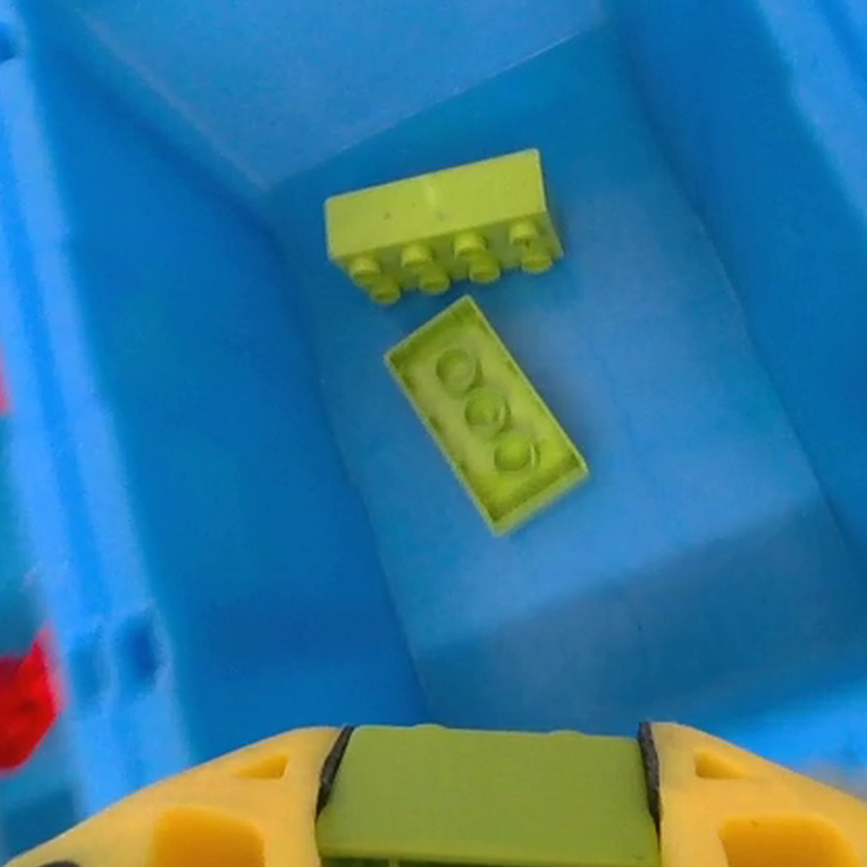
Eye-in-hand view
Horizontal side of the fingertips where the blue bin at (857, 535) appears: right
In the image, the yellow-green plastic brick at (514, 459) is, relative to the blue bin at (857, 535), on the left.
